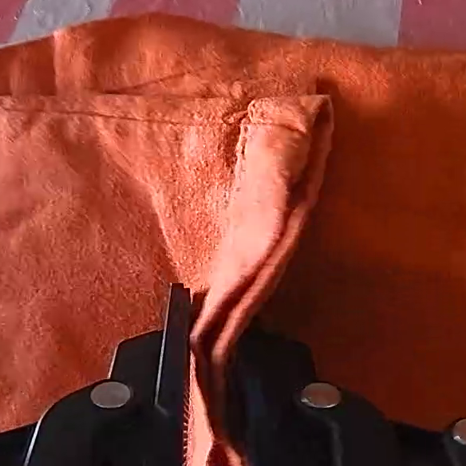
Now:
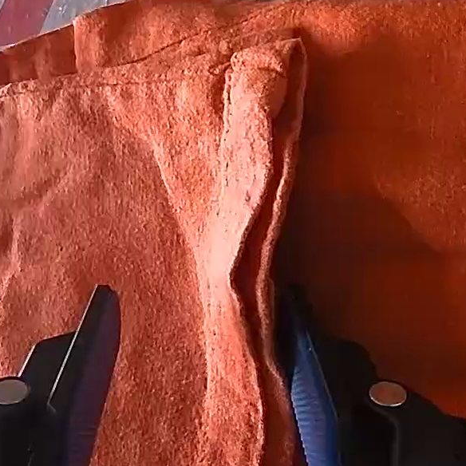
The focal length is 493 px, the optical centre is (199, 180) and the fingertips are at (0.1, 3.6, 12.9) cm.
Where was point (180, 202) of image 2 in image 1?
[181, 256]
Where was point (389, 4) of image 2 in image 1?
[427, 62]
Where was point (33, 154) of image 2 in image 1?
[6, 179]
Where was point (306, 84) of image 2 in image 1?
[330, 146]
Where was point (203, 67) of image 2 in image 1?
[216, 113]
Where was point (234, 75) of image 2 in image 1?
[251, 127]
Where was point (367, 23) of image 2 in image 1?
[403, 81]
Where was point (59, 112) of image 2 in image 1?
[39, 138]
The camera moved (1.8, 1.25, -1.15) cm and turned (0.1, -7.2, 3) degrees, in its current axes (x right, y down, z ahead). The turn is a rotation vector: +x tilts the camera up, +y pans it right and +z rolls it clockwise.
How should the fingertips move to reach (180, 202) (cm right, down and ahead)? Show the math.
Same point in image 1: (181, 256)
Lens distortion: small
With the camera's turn undone = (181, 256) rotated by (-0.1, 7.2, -3) degrees = (247, 256)
Disparity in x = 247 - 180 = 67 px
Pixels from centre = 247 - 199 = 48 px
Depth = (focal length * move right - pixels from centre * move ahead) / disparity = (493 * 1.8 - 48 * (-1.15)) / 67 = (887.4 - (-55.2)) / 67 = 942.6 / 67 = 14.1 cm
Right of the camera = (x - centre x) * depth / focal length = (180 - 199) * 14.1 / 493 = -0.5 cm
Down from the camera = (y - centre y) * depth / focal length = (202 - 180) * 14.1 / 493 = 0.6 cm
Offset = (right, down, depth) - fingertips = (-0.5, 0.6, 14.1) - (0.1, 3.6, 12.9) = (-0.6, -3.0, 1.2) cm
Is that point where the fingertips would close? no
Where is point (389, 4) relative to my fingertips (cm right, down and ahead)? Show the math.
Same point in image 1: (427, 62)
Lens distortion: significant, but it mostly cancels in the depth
With the camera's turn undone = (427, 62) rotated by (-0.1, 7.2, -3) degrees = (500, 40)
Disparity in x = 500 - 389 = 111 px
Pixels from centre = 500 - 199 = 301 px
Depth = (focal length * move right - pixels from centre * move ahead) / disparity = (493 * 1.8 - 301 * (-1.15)) / 111 = (887.4 - (-346.15)) / 111 = 1233.55 / 111 = 11.1 cm
Right of the camera ~ 4.7 cm
Down from the camera ~ -4.4 cm
Offset = (right, down, depth) - fingertips = (4.7, -4.4, 11.1) - (0.1, 3.6, 12.9) = (4.6, -8.0, -1.8) cm
Is that point where the fingertips would close? no
